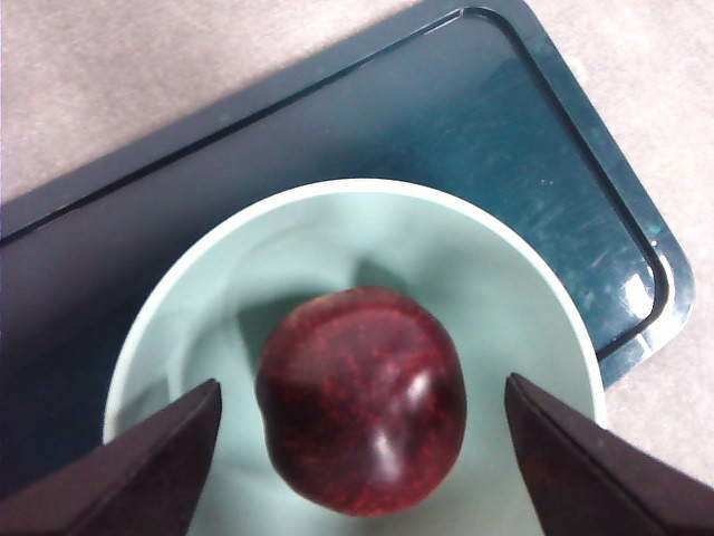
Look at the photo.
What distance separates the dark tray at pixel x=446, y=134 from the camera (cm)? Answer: 19.9 centimeters
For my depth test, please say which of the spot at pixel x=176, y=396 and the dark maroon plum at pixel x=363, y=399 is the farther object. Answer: the spot at pixel x=176, y=396
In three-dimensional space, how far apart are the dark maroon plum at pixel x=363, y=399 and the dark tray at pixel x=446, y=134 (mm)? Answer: 122 millimeters
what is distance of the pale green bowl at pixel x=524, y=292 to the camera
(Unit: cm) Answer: 15.3 centimeters
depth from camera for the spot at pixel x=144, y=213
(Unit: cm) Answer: 17.6 centimeters
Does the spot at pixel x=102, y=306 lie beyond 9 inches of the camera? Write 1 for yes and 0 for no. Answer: 0
